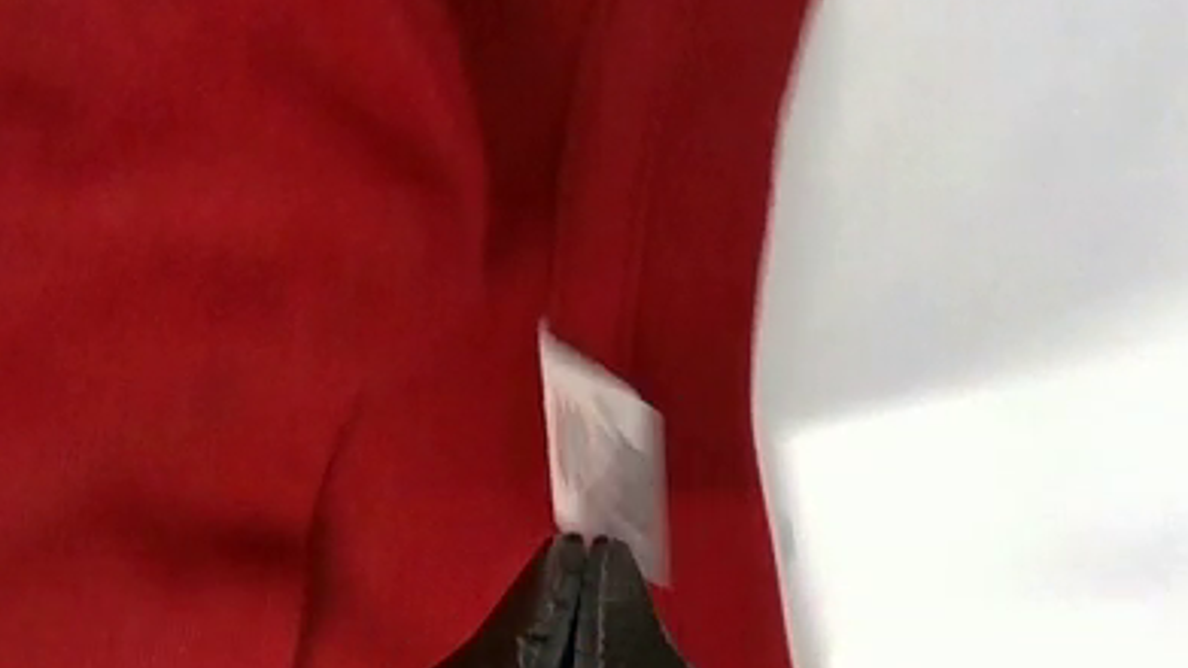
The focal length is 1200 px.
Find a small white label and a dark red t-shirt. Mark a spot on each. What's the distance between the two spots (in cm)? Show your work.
Small white label: pixel (606, 450), depth ≈ 15.2 cm
Dark red t-shirt: pixel (28, 156), depth ≈ 12.2 cm
Difference across the image ≈ 6.7 cm
Depth difference = 15.2 - 12.2 = 3.0 cm
Straight-line distance = √(difference across the image² + depth difference²) = √(6.7² + 3.0²) = 7.3 cm
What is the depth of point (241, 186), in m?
0.129
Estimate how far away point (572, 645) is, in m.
0.106
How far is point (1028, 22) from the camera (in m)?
0.144
